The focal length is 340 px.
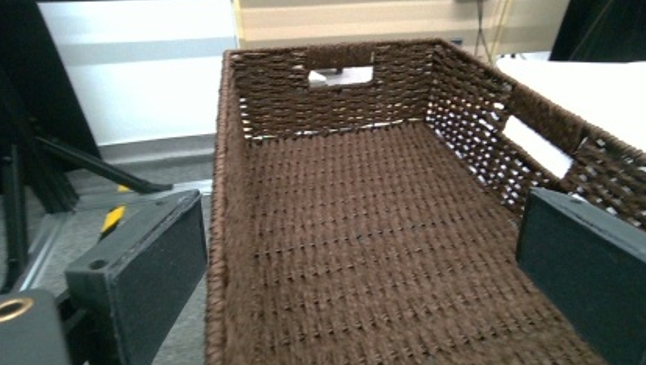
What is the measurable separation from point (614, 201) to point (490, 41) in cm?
162.0

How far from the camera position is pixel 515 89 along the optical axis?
30.3 cm

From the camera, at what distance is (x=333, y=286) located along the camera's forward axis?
0.26 metres

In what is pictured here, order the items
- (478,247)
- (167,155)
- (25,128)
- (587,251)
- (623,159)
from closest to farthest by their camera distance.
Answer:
(587,251) → (623,159) → (478,247) → (25,128) → (167,155)

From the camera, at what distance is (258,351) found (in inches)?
8.59

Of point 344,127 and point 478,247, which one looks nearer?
point 478,247

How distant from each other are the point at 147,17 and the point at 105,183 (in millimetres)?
675

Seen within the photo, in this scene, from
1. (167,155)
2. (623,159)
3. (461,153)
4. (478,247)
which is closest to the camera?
(623,159)

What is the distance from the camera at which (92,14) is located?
1160mm

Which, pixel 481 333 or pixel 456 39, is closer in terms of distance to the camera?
pixel 481 333

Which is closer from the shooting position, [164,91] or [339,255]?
[339,255]

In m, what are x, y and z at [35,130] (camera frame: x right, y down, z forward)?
(-0.942, -0.171, 1.105)

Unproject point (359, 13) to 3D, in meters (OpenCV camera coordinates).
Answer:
(0.153, -0.707, 1.407)

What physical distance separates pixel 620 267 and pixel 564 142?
0.24 m

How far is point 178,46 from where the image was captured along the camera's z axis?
1289mm

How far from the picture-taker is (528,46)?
1.62 m

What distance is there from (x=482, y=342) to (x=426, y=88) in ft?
1.04

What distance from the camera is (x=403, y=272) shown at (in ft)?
0.90

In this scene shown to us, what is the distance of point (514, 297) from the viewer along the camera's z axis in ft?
0.84

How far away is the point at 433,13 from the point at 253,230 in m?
1.49

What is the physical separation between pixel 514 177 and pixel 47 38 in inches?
51.75

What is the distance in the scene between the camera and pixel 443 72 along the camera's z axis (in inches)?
16.00

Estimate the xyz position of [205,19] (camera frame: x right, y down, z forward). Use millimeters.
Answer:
(-439, -608, 1258)
